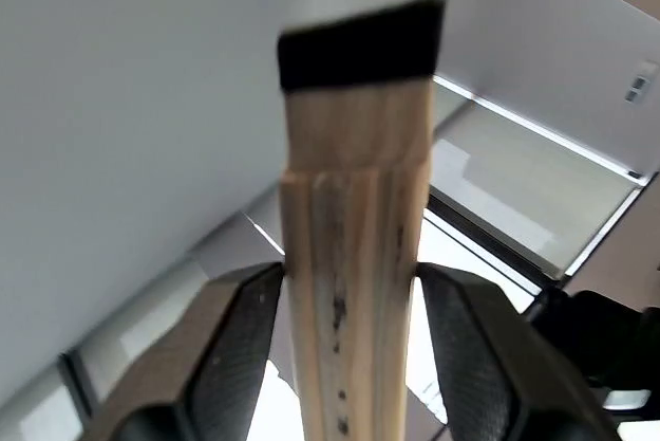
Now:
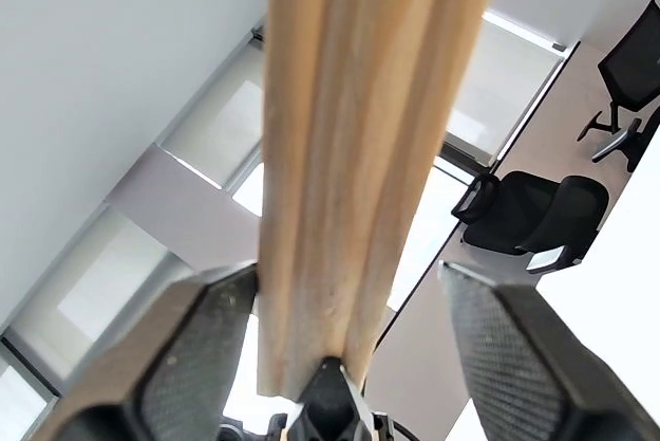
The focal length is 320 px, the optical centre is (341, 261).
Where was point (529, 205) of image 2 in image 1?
[603, 330]
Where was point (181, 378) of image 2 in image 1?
on the gripper
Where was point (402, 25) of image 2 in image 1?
moved
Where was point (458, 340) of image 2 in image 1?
on the gripper
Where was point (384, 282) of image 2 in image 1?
moved
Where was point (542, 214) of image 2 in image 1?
[618, 342]
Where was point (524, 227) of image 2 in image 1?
[596, 354]
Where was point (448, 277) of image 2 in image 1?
on the gripper
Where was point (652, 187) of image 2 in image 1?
out of view
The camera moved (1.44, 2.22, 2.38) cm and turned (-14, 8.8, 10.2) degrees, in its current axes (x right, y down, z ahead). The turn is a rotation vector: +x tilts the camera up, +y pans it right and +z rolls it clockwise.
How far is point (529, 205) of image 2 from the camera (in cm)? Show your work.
In image 1: (603, 330)
Lens distortion: small
Corrected for the turn = (603, 330) rotated by (14, -8.8, -10.2) degrees = (529, 210)
Parallax in y = 210 - 205 = 5 px, too small to triangulate
Depth ~ 169.2 cm
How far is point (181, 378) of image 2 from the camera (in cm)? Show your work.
In image 1: it moves with the camera, so can't triangulate
Depth ~ 5.8 cm
